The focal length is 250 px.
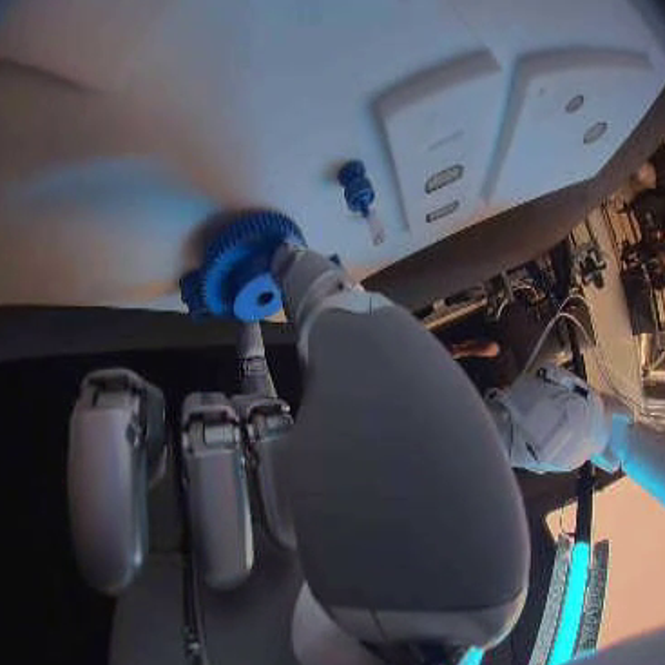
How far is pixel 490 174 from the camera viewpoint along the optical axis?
13.4cm

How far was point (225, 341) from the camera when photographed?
295mm

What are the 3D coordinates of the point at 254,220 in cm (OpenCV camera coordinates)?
(-4.0, -4.8, 12.0)

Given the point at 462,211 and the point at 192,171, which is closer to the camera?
the point at 192,171

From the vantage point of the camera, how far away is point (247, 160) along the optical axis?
8.3 centimetres

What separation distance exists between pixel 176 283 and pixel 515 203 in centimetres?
28.5

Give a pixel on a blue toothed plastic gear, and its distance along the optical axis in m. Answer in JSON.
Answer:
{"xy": [241, 265], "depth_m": 0.131}

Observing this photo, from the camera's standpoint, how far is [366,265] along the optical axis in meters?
0.229

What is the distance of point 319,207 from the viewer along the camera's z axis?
0.424ft

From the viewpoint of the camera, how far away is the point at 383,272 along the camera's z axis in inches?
10.31

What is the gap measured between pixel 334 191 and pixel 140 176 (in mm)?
89

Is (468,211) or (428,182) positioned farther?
(468,211)

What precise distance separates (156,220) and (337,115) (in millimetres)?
81

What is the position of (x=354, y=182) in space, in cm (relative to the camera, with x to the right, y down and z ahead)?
(1.1, -5.7, 10.8)

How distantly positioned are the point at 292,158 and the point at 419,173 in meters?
0.066

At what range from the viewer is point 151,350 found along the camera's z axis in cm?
22.1

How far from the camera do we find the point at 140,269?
0.104 m

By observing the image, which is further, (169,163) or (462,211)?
(462,211)
